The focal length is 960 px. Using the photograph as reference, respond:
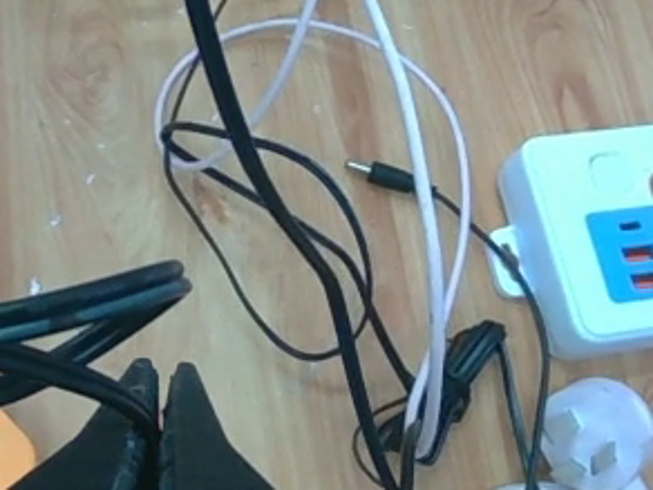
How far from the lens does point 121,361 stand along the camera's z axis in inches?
12.88

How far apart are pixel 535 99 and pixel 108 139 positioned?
0.17 m

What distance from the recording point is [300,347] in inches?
13.56

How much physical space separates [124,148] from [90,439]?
10.21 inches

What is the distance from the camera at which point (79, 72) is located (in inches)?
14.31

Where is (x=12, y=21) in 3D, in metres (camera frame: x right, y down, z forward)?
(-0.123, -0.088, 0.365)

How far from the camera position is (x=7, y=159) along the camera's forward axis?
1.129ft

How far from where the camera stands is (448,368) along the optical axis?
0.34 metres

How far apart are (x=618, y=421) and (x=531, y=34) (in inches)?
6.74

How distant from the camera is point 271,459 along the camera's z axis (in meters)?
0.33

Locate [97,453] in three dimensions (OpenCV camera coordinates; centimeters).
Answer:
(-2.5, 2.3, 10.3)

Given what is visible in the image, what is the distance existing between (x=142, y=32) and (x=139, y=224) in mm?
82

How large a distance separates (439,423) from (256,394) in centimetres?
6.4

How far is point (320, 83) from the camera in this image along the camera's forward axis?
38.6 cm

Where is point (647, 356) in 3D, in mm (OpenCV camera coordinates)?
(117, 42, 375)

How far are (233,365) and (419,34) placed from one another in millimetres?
162

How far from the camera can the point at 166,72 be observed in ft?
1.22

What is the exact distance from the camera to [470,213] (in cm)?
38.0
